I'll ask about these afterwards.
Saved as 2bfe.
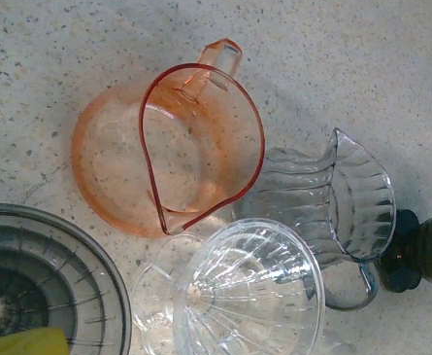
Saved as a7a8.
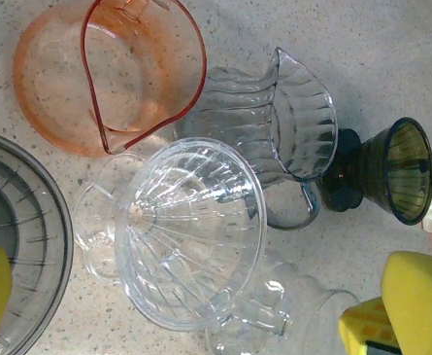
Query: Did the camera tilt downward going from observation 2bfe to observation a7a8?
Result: Yes
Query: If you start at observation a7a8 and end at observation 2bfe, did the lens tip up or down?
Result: Up
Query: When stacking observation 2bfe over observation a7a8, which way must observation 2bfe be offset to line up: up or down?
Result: Up
